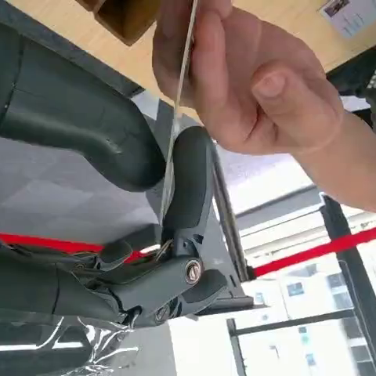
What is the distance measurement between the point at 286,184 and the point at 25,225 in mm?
2344

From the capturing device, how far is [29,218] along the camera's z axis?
270.4 centimetres

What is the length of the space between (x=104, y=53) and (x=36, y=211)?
8.099 ft

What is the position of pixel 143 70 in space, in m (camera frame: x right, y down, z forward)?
(-0.062, -0.160, 0.458)

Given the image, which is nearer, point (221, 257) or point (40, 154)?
point (221, 257)

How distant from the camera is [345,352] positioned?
311.8 cm

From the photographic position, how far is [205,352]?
319.2 cm

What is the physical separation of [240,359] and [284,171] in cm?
212.0

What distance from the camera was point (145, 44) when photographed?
1.376 feet

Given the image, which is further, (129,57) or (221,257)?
(221,257)

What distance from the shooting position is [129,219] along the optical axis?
3149 millimetres

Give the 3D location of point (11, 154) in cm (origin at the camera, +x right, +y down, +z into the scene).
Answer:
(-100.4, -19.0, 186.9)

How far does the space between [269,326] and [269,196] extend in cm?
135.4

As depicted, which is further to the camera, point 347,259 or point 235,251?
point 347,259

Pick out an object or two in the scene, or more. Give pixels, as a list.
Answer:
- card (178, 103)

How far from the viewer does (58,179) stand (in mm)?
2229

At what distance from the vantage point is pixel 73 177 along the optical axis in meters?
2.24

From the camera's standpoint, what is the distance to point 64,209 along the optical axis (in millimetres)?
2658
